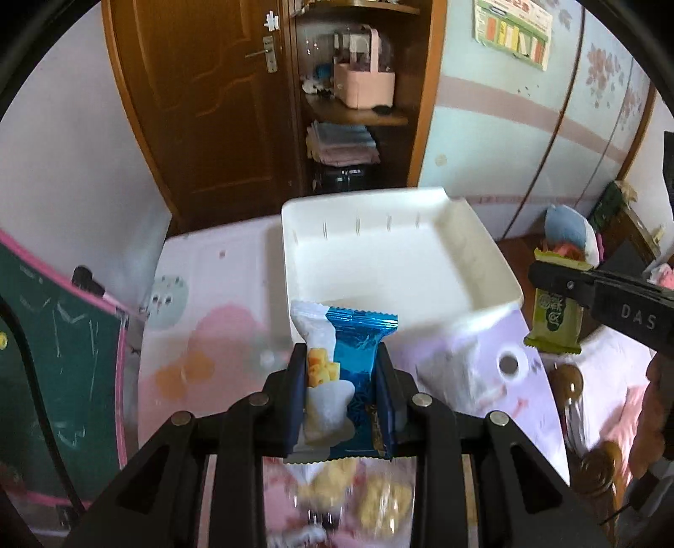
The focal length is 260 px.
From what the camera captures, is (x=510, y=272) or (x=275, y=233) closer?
(x=510, y=272)

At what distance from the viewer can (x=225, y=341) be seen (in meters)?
0.354

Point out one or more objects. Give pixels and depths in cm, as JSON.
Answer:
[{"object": "white bin", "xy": [379, 269], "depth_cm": 42.1}, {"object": "blue-and-white snack packet", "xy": [343, 380], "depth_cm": 9.7}, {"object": "table mat", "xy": [472, 358], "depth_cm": 27.6}]

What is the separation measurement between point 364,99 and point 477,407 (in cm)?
92.4

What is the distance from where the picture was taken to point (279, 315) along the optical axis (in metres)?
0.377

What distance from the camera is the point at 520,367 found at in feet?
1.039

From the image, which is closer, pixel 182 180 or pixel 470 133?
pixel 470 133

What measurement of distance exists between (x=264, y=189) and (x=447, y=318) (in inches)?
52.83

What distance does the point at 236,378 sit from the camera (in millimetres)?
324

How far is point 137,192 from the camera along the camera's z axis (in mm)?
985

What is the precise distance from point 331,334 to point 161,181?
160.1 centimetres

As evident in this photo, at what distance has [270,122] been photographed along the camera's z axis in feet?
3.541

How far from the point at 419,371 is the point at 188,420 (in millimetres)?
319

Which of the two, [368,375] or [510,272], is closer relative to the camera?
[368,375]

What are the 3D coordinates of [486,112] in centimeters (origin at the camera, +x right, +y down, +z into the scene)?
(54.2, -62.0, 65.1)

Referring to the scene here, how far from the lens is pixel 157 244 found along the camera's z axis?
1207 mm

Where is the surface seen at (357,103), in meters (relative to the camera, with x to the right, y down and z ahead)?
(0.076, -0.633, 0.736)

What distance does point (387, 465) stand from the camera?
10.18 inches
